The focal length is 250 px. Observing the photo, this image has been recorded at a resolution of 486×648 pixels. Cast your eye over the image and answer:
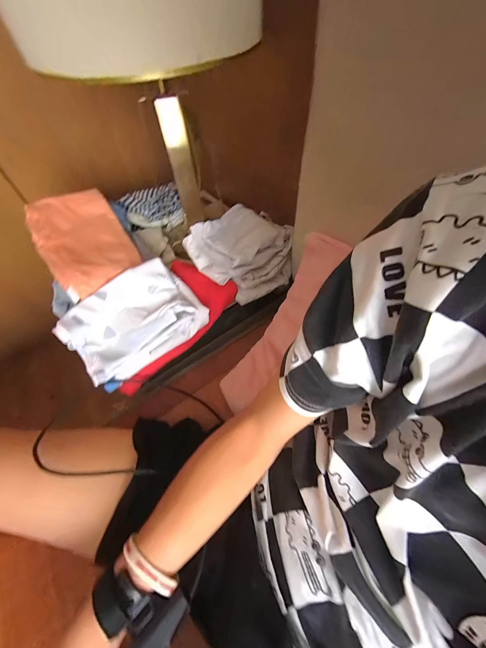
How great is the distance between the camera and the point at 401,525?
23.4 centimetres

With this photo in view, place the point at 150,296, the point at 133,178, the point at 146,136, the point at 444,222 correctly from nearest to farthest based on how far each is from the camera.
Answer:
1. the point at 444,222
2. the point at 150,296
3. the point at 146,136
4. the point at 133,178

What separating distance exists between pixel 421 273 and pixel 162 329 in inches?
16.37

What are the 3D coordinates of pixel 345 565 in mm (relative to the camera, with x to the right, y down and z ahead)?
(92, 218, 229)

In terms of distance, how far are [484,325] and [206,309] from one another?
0.423m

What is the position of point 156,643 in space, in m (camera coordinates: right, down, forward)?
(-0.086, 0.317, 0.252)

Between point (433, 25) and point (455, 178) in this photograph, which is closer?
point (455, 178)

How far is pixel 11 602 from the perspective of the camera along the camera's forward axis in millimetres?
381

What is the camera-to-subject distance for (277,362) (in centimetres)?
45.7

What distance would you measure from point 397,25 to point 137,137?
99.6 cm

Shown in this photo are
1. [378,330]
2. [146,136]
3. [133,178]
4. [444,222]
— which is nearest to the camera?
[444,222]

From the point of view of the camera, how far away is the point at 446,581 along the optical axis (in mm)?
209

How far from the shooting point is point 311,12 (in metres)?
0.332

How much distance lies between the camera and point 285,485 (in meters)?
0.297

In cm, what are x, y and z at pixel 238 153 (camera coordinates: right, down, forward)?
(-1.3, -49.5, 73.9)

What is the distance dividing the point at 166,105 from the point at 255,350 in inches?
18.24

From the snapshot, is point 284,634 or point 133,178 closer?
point 284,634

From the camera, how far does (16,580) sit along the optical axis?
1.315 ft

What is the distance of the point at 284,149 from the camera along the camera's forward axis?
2.254 ft

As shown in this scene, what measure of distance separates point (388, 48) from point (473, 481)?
12.87 inches

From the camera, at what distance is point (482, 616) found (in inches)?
7.49

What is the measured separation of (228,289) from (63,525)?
1.524 feet

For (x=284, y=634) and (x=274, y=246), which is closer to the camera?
(x=284, y=634)
